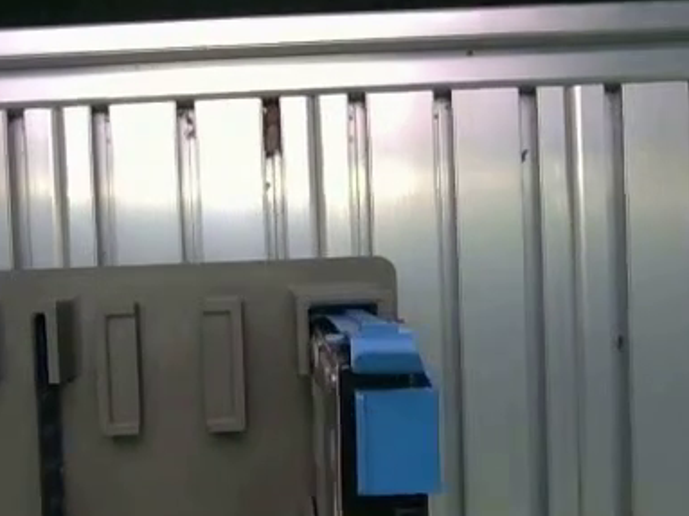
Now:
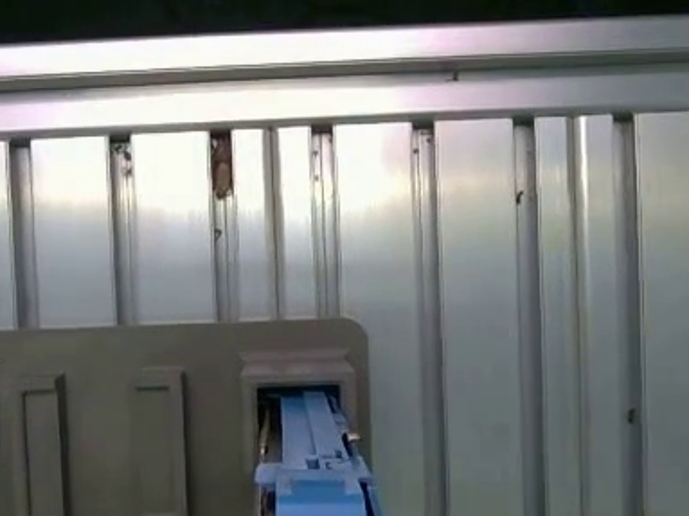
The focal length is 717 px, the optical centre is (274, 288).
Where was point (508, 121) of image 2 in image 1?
[514, 90]
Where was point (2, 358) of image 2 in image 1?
[87, 289]
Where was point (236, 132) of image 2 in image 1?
[284, 99]
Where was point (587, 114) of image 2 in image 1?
[582, 84]
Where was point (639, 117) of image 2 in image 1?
[626, 87]
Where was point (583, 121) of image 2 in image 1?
[578, 90]
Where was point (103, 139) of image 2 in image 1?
[171, 105]
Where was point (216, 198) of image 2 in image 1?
[267, 156]
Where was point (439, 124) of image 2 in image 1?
[456, 93]
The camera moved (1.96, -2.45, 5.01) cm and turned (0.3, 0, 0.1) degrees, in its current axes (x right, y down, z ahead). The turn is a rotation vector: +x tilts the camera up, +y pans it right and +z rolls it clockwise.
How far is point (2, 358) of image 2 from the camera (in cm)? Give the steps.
Same point in image 1: (87, 289)
Lens distortion: small
Corrected for the turn = (87, 289) rotated by (-0.3, 0, -0.1) degrees = (87, 293)
Parallax in x = 87 - 2 = 85 px
Pixels from centre = 87 - 274 = -187 px
Depth = (focal length * move right - pixels from centre * move ahead) / parallax = (717 * 1.96 - (-187) * 5.01) / 85 = (1405.32 - (-936.87)) / 85 = 2342.19 / 85 = 27.6 cm
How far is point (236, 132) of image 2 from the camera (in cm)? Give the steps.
Same point in image 1: (284, 99)
Lens distortion: small
Corrected for the turn = (284, 99) rotated by (-0.3, 0, -0.1) degrees = (284, 103)
Parallax in x = 284 - 236 = 48 px
Pixels from centre = 284 - 274 = 10 px
Depth = (focal length * move right - pixels from centre * move ahead) / parallax = (717 * 1.96 - 10 * 5.01) / 48 = (1405.32 - 50.1) / 48 = 1355.22 / 48 = 28.2 cm
